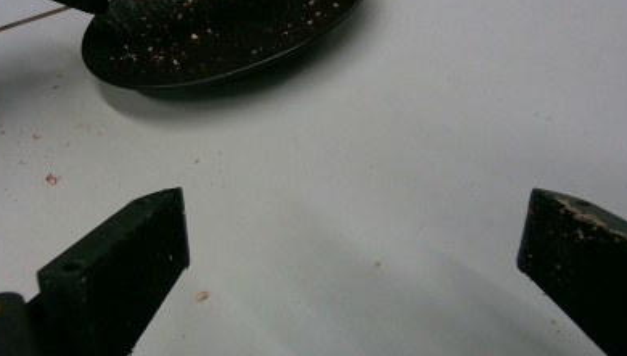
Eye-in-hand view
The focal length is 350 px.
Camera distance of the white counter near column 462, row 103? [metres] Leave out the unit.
0.171
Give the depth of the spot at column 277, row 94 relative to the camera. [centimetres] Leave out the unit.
20.3
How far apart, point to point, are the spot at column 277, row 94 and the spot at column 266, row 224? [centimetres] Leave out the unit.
8.7
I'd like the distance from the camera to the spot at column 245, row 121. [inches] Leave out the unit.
7.6
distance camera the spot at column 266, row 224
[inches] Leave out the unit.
5.9
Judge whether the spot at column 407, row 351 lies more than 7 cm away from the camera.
Yes.
